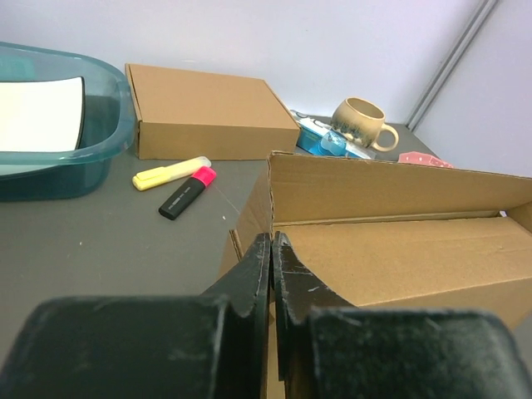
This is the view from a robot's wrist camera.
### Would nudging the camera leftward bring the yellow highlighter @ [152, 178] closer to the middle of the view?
yes

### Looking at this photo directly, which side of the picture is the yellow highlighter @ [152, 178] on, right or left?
left

